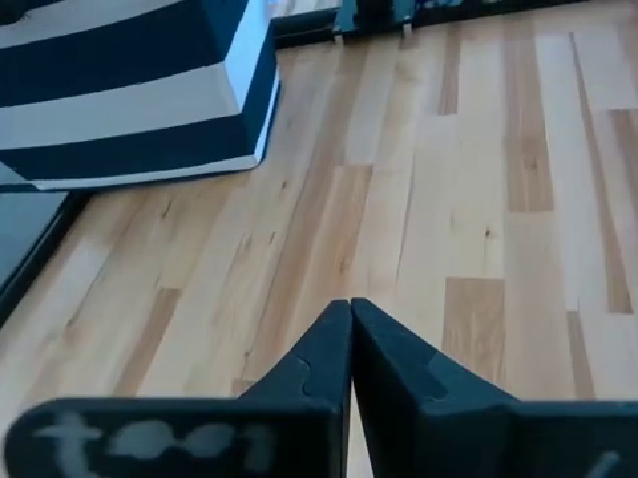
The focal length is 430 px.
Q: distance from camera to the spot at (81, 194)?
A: 24.0 inches.
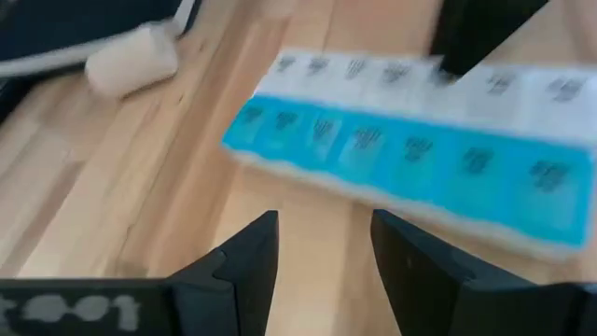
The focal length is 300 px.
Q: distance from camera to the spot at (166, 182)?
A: 9.5 inches.
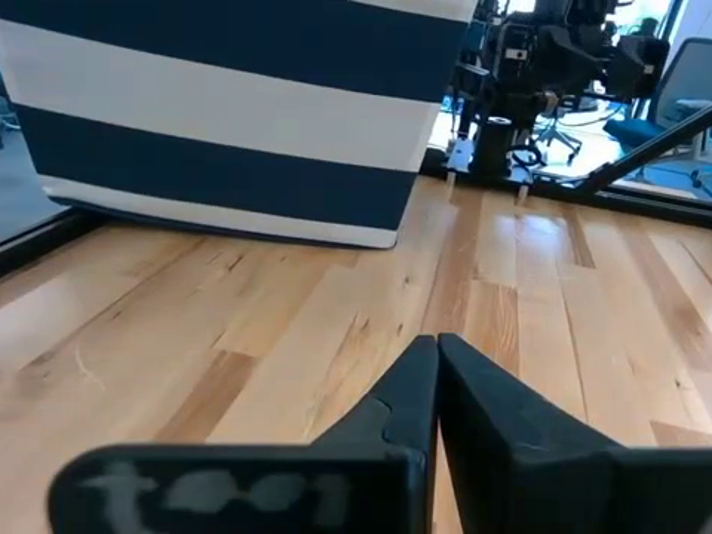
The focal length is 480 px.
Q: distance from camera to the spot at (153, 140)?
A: 17.0 inches.
